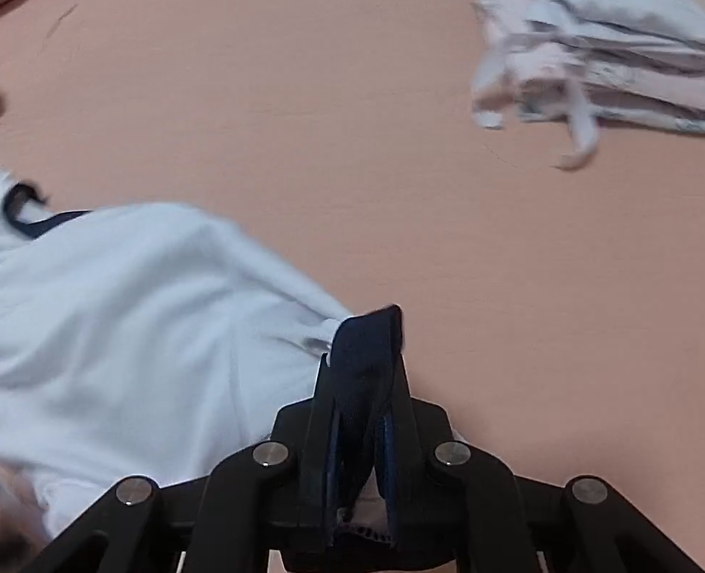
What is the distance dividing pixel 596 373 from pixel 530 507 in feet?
0.511

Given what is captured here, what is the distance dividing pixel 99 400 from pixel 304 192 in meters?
0.165

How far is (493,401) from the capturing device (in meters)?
0.199

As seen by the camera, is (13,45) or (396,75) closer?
(396,75)

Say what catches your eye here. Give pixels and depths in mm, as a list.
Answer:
- pink bed [329, 75]: 302 mm

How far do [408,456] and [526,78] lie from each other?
26.1 cm

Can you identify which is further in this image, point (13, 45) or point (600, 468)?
point (13, 45)

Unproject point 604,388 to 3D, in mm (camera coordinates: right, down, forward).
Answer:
(126, 54, 194)

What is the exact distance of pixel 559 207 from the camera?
0.783 ft

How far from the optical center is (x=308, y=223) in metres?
0.249

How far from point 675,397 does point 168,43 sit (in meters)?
0.488

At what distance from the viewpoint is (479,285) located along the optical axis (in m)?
0.224

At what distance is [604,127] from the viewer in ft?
0.856

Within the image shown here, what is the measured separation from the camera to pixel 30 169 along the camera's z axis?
0.304 meters

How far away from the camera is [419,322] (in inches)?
8.64

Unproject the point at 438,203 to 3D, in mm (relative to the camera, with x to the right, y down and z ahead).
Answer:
(49, -47, 247)

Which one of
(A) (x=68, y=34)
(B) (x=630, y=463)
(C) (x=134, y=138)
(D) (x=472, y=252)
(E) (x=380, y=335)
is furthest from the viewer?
(A) (x=68, y=34)

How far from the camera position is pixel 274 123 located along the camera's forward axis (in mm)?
286
